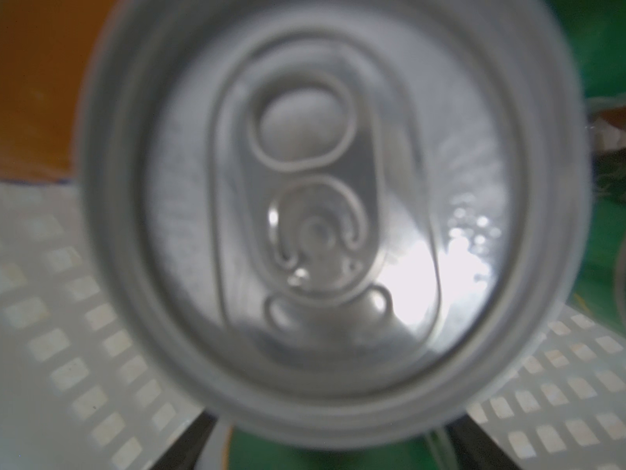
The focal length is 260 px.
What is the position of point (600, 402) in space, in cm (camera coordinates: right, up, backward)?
(11.5, -6.2, -9.7)

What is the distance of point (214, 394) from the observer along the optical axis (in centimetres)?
6.4

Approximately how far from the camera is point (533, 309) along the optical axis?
42 millimetres

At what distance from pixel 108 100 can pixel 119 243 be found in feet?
0.091

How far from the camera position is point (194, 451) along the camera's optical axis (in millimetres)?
65

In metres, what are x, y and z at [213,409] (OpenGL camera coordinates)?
(-0.023, -0.038, -0.060)

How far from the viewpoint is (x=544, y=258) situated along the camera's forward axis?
0.141ft

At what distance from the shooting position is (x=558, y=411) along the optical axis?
0.101 meters

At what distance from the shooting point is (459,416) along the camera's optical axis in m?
0.070

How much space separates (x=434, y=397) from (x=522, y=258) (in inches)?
1.06

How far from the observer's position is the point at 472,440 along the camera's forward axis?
6.4 centimetres

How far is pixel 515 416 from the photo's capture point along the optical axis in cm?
10.7

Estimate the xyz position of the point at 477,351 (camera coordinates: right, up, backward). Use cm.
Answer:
(2.7, -1.8, -4.2)

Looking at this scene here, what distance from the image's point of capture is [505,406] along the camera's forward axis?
0.112 m
